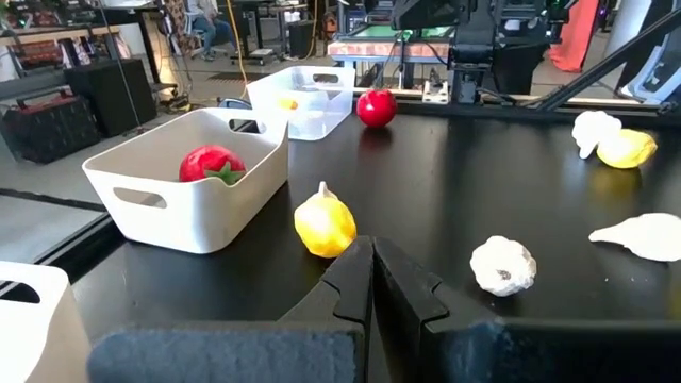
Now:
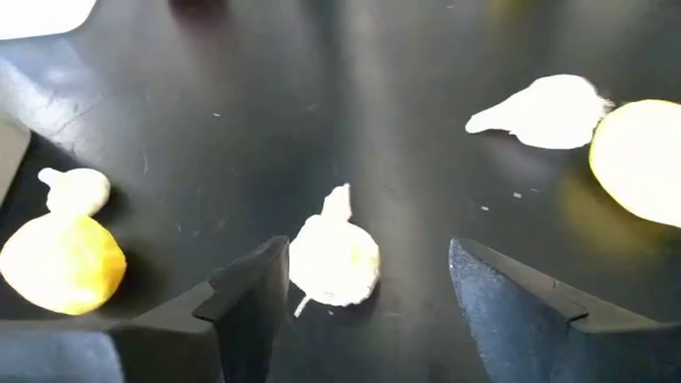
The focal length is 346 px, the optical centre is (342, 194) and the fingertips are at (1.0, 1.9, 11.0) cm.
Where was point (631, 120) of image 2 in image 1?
out of view
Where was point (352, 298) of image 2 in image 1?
[518, 281]
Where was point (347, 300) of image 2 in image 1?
[514, 282]
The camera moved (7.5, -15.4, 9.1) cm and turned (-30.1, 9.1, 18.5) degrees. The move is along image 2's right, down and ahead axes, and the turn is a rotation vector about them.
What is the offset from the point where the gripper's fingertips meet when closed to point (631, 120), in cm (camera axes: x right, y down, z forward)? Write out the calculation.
Match in image 1: out of view, so can't triangulate
Estimated depth: about 17.1 cm
Right of the camera: about 14.5 cm
Down from the camera: about -3.7 cm
From the fingertips = (right, down, depth) - fingertips = (14.5, -3.7, 17.1) - (1.0, 1.9, 11.0) = (13.5, -5.6, 6.1) cm
Would closing now pinch that exact spot? no
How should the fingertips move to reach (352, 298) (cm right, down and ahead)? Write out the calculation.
Match in image 1: (518, 281)
Lens distortion: small
With the camera's turn undone = (518, 281) rotated by (30.1, -9.1, -18.5) degrees = (448, 46)
Parallax in y = 46 - 298 = -252 px
Pixels from centre = 46 - 194 = -148 px
Depth = (focal length * move down - pixels from centre * move ahead) / parallax = (346 * (-15.4) - (-148) * 9.1) / (-252) = (-5328.4 - (-1346.8)) / (-252) = -3981.6 / (-252) = 15.8 cm
Right of the camera = (x - centre x) * depth / focal length = (352 - 342) * 15.8 / 346 = 0.5 cm
Down from the camera = (y - centre y) * depth / focal length = (298 - 194) * 15.8 / 346 = 4.7 cm
From the fingertips = (right, down, depth) - fingertips = (0.5, 4.7, 15.8) - (1.0, 1.9, 11.0) = (-0.5, 2.8, 4.8) cm
Would closing now pinch that exact spot? no
